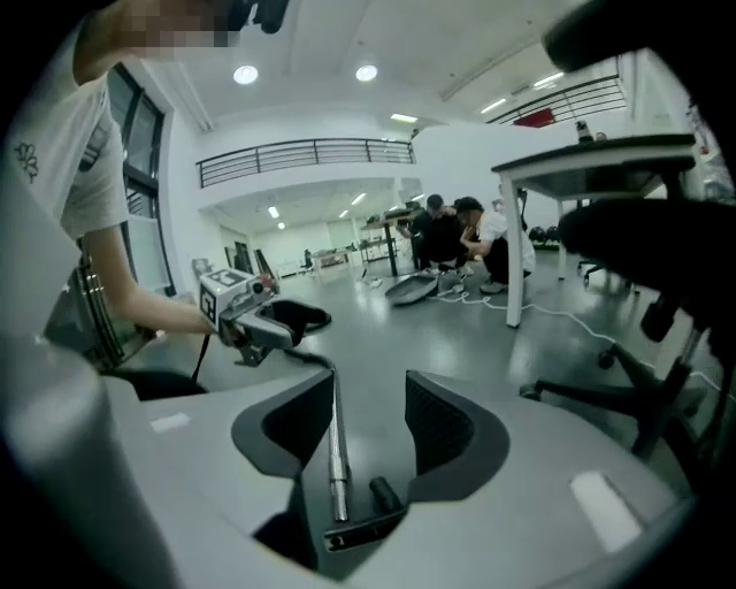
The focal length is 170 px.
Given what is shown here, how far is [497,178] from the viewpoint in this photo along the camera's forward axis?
2.715 meters

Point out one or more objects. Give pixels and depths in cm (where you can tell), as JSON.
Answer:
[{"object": "dark open shell", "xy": [412, 283], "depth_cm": 148.3}, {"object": "white cable", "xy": [583, 324]}]

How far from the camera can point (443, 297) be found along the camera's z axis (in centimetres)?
125.1

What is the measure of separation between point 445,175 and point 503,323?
15.016 ft

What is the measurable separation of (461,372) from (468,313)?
0.493 m

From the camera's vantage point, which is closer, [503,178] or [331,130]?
[503,178]

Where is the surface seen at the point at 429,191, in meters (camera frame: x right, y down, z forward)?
(1.753, -2.834, 4.498)

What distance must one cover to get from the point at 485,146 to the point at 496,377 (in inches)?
175.29

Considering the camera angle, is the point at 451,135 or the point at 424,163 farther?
the point at 424,163

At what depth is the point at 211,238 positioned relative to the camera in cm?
359.4

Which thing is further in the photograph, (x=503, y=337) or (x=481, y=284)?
(x=481, y=284)

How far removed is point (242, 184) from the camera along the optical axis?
324.2 cm

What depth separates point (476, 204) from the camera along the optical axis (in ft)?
3.534

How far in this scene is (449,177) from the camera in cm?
375.7

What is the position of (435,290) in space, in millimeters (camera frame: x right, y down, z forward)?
(544, 9, 1373)

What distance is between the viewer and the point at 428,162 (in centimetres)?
418.0

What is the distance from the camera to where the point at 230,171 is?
311.4 centimetres

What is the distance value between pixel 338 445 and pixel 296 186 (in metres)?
4.929
